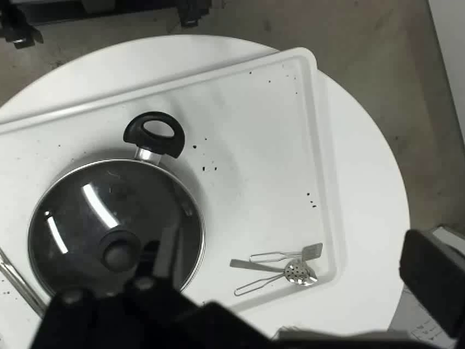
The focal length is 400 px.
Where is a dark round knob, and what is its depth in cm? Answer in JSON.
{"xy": [120, 256], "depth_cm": 58.8}
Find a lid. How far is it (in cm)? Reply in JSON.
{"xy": [120, 203], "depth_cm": 62.4}
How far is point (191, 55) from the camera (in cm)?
61.7
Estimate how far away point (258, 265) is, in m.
0.75
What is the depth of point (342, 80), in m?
1.43
